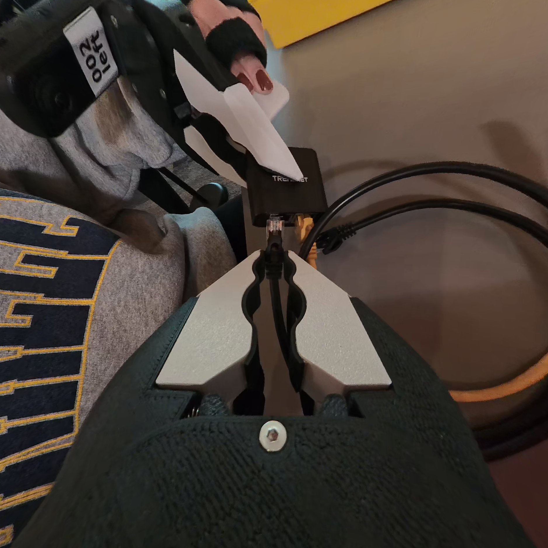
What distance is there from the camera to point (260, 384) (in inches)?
6.99

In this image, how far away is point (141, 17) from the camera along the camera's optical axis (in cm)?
13.8

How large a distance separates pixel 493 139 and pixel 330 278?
0.459 ft

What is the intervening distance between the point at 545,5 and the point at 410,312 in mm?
236

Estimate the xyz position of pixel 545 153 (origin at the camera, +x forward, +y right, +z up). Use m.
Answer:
(0.140, 0.163, 0.072)

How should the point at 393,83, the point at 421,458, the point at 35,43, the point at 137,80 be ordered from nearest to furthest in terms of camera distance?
the point at 421,458, the point at 35,43, the point at 137,80, the point at 393,83

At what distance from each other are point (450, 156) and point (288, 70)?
0.692 ft

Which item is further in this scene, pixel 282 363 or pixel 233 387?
pixel 282 363

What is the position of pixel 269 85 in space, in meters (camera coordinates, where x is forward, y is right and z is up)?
(0.157, -0.003, 0.126)

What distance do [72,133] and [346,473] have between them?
39.1 cm

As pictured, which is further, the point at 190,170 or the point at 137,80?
the point at 190,170

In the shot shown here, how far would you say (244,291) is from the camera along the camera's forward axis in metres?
0.099

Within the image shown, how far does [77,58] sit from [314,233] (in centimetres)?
18.6

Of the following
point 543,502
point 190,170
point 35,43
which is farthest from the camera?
point 190,170

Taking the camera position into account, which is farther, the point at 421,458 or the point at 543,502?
the point at 543,502

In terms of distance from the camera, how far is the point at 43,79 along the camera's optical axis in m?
0.135

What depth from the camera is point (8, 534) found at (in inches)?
5.66

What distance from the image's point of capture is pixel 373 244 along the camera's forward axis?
170 millimetres

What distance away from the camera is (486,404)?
12.1 cm

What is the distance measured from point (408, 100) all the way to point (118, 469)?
10.57 inches

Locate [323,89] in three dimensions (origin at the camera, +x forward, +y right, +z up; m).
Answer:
(0.235, 0.050, 0.185)

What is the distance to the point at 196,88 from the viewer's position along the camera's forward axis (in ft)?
0.481

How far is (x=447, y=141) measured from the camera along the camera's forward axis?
16.7cm
